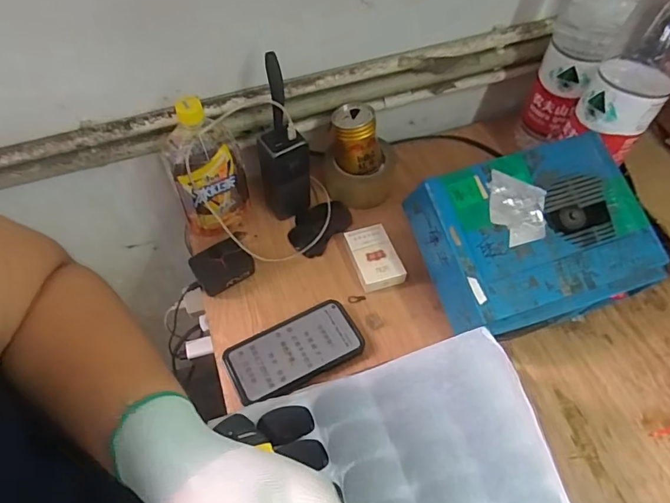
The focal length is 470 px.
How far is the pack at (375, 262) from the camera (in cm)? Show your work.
Opposite edges: (363, 227), (387, 288)
True size parallel to the image plane ≈ 8.8 cm
Size in the image = √((387 − 363)² + (288 − 227)²) = 66 px
Distance from the camera = focal length × true size / size in the image = 470 × 8.8 / 66 = 62.7 cm
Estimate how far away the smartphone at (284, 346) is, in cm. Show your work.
Opposite edges: (232, 383), (355, 324)
True size parallel to the image plane ≈ 16.6 cm
Size in the image = √((355 − 232)² + (383 − 324)²) = 136 px
Distance from the camera = focal length × true size / size in the image = 470 × 16.6 / 136 = 57.4 cm
